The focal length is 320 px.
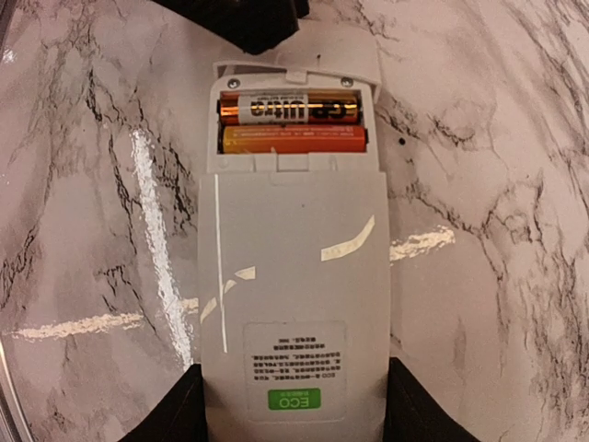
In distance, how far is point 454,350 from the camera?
0.10 m

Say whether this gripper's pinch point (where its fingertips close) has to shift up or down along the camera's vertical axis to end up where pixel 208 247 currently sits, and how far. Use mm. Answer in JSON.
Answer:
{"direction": "up", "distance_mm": 43}

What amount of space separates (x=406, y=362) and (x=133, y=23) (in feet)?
0.60

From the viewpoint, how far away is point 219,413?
0.259 ft

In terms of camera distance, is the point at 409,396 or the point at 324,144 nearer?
the point at 409,396

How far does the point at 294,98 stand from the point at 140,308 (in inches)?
3.39

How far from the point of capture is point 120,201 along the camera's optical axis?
0.10m

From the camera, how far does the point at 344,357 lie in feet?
0.27

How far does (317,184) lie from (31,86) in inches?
5.92

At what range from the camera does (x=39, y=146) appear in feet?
0.35

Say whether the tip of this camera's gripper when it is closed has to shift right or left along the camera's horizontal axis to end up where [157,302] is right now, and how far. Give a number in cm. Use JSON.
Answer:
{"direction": "left", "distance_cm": 4.7}

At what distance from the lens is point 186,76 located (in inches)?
4.44

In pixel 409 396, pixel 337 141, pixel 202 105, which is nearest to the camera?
pixel 409 396

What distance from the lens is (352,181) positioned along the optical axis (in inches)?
3.43

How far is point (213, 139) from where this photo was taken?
0.299 feet

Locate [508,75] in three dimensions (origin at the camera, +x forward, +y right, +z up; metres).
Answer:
(0.116, 0.106, 0.068)

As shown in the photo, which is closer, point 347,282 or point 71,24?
point 347,282

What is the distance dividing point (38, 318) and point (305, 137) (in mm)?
125

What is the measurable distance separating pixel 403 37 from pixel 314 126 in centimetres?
7.2

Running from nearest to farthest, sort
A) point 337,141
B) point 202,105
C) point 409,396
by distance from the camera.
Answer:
point 409,396 < point 337,141 < point 202,105

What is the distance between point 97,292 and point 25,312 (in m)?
0.04

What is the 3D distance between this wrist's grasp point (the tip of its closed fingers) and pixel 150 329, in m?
0.05

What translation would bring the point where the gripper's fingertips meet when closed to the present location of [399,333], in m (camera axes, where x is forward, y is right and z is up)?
(0.005, 0.036, 0.012)

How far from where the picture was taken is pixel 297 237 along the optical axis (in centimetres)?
8.5

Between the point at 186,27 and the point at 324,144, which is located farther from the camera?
the point at 186,27

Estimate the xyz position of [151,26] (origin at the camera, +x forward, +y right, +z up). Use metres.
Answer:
(0.117, -0.062, 0.087)

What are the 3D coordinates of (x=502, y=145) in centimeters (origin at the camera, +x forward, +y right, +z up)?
(11.0, 9.0, 3.1)
